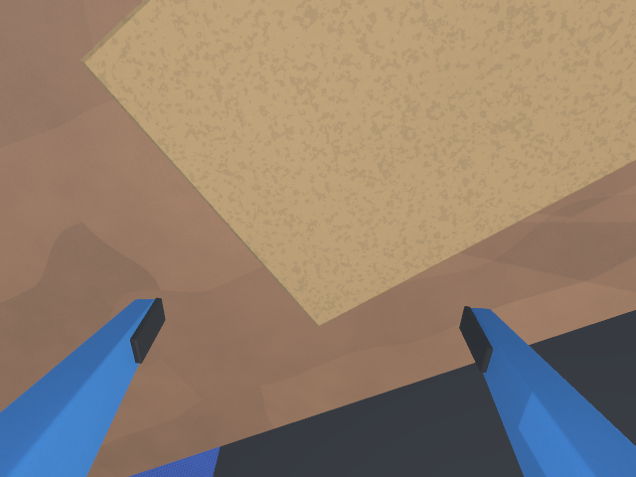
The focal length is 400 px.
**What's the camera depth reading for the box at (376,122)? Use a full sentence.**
The picture puts the box at (376,122) at a depth of 2.4 in.

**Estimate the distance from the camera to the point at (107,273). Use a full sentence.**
The camera sees the point at (107,273) at a depth of 6.8 in.

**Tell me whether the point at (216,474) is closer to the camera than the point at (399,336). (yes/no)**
no

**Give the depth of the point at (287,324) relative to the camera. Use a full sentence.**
In camera coordinates, the point at (287,324) has a depth of 7.3 in.

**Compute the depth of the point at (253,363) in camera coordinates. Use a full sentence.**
The estimated depth of the point at (253,363) from the camera is 7.8 in.

